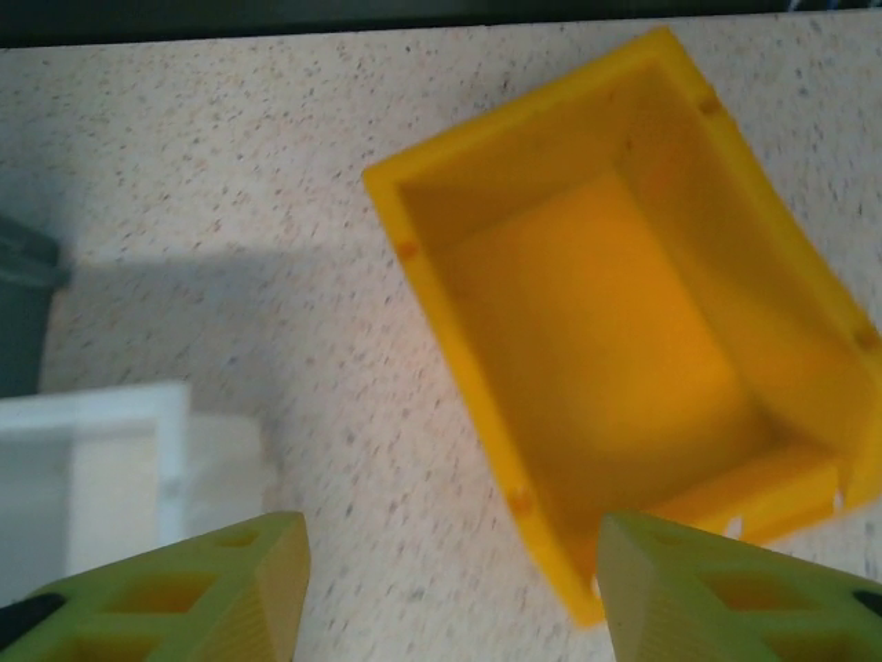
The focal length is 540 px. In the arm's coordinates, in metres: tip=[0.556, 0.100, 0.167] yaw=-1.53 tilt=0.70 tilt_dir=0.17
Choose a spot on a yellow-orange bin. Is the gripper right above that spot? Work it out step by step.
Yellow-orange bin: pixel (656, 350)
Where the gripper would land: (487, 493)
Gap right in the picture ≈ 0.077 m
Gap up in the picture ≈ 0.061 m
Picture right, in the arm's axes = (cos(yaw), sin(yaw)) = (cos(-1.53), sin(-1.53)) = (0.041, -0.999)
Picture up, in the arm's axes = (-sin(yaw), cos(yaw)) = (0.999, 0.041)
Move = gap right × picture right + gap up × picture up = 0.077 × (0.041, -0.999) + 0.061 × (0.999, 0.041) = (0.064, -0.074) m
Goal = tip + move = (0.556, 0.100) + (0.064, -0.074) = (0.620, 0.026) m
Length of the move = √(0.064² + (-0.074)²) = 0.098 m
Lined up (within 0.02 m)? 0.098 ≥ 0.02, so no
